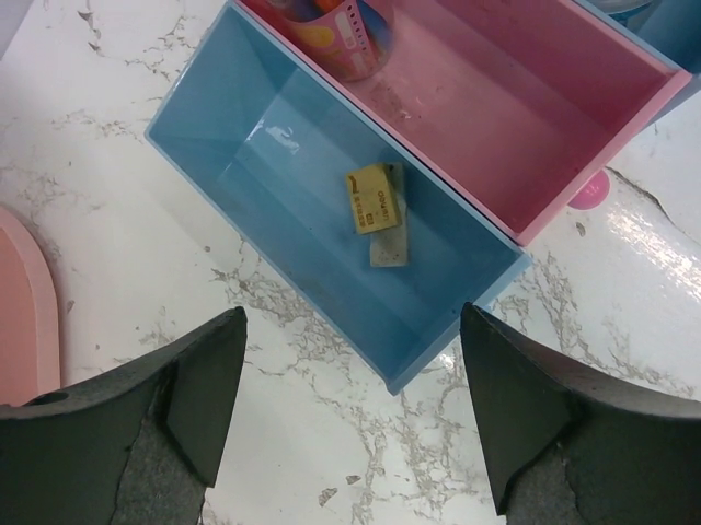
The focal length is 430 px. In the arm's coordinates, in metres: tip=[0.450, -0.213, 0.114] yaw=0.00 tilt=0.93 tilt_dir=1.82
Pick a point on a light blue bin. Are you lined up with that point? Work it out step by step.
Light blue bin: pixel (252, 126)
Spot straight below the gripper: (406, 299)
Gap right in the picture ≈ -0.092 m
Gap up in the picture ≈ 0.104 m
Picture right, in the arm's axes = (cos(yaw), sin(yaw)) = (cos(0.00), sin(0.00)) = (1.000, 0.000)
Picture up, in the arm's axes = (-sin(yaw), cos(yaw)) = (0.000, 1.000)
Move = gap right · picture right + gap up · picture up = -0.092 · (1.000, 0.000) + 0.104 · (0.000, 1.000) = (-0.092, 0.104) m
Goal = tip + move = (0.450, -0.213) + (-0.092, 0.104) = (0.358, -0.109) m
Length of the move = √((-0.092)² + 0.104²) = 0.139 m
Lined up (within 0.02 m)? 0.139 ≥ 0.02, so no
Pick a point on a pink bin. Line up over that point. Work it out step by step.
Pink bin: pixel (515, 95)
Spot straight below the gripper: (406, 299)
Gap right in the picture ≈ 0.058 m
Gap up in the picture ≈ 0.105 m
Picture right, in the arm's axes = (cos(yaw), sin(yaw)) = (cos(0.00), sin(0.00)) = (1.000, 0.000)
Picture up, in the arm's axes = (-sin(yaw), cos(yaw)) = (0.000, 1.000)
Move = gap right · picture right + gap up · picture up = 0.058 · (1.000, 0.000) + 0.105 · (0.000, 1.000) = (0.058, 0.105) m
Goal = tip + move = (0.450, -0.213) + (0.058, 0.105) = (0.508, -0.108) m
Length of the move = √(0.058² + 0.105²) = 0.120 m
Already lined up (within 0.02 m)? 0.120 ≥ 0.02, so no
